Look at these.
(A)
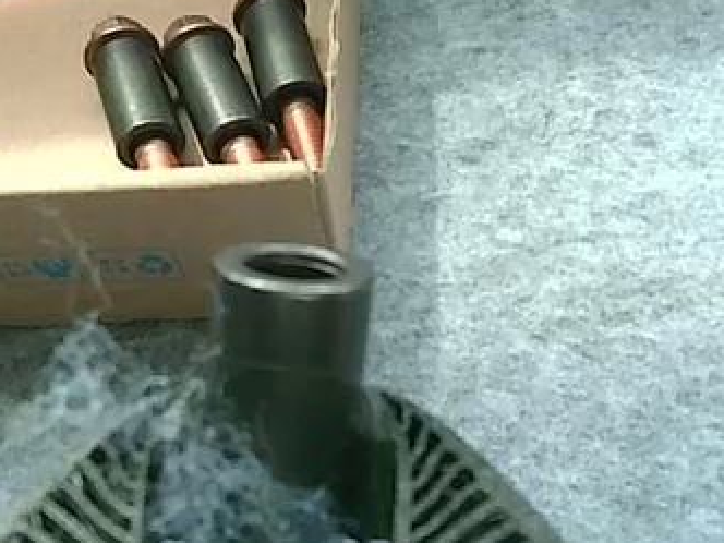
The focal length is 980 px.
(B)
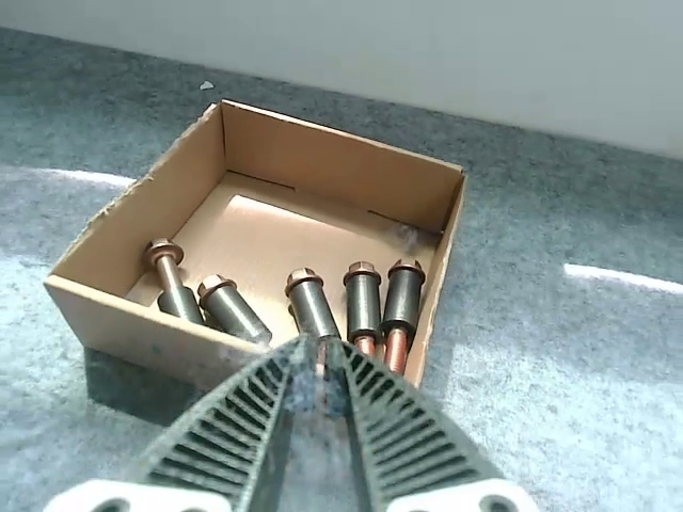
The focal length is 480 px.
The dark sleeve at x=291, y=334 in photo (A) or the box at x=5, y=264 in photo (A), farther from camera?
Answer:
Probably the box.
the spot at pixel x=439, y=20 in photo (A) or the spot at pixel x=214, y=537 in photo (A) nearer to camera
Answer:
The spot at pixel x=214, y=537 in photo (A) is in front.
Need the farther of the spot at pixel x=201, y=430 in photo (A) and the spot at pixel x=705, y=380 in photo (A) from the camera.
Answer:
The spot at pixel x=705, y=380 in photo (A) is farther.
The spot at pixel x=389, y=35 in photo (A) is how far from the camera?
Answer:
The depth is 279 millimeters.
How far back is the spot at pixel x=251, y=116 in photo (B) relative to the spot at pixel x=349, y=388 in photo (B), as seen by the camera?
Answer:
183 millimeters.
